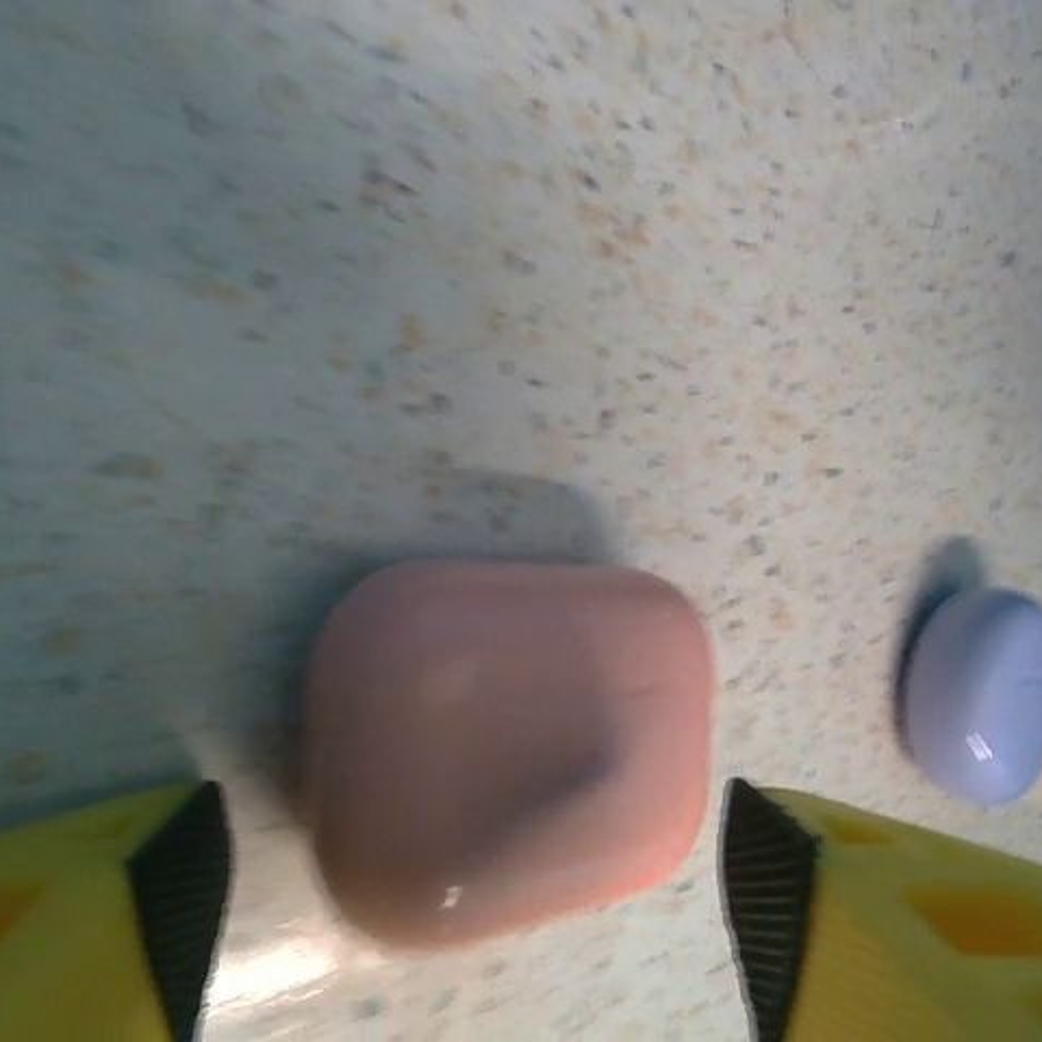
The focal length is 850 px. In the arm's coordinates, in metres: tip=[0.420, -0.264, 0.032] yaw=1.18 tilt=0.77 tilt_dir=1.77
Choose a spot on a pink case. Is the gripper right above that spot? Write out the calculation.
Pink case: at (504, 739)
Spot straight below the gripper: (473, 830)
Error right in the picture ~ 0.003 m
Error up in the picture ~ 0.010 m
Picture right, in the arm's axes = (cos(yaw), sin(yaw)) = (cos(1.18), sin(1.18)) = (0.381, 0.925)
Picture up, in the arm's axes = (-sin(yaw), cos(yaw)) = (-0.925, 0.381)
Move = error right * picture right + error up * picture up = 0.003 * (0.381, 0.925) + 0.010 * (-0.925, 0.381) = (-0.008, 0.007) m
Target = tip + move = (0.420, -0.264) + (-0.008, 0.007) = (0.412, -0.257) m
Length of the move = sqrt((-0.008)**2 + 0.007**2) = 0.011 m
Lined up (within 0.02 m)? 0.011 < 0.02, so yes
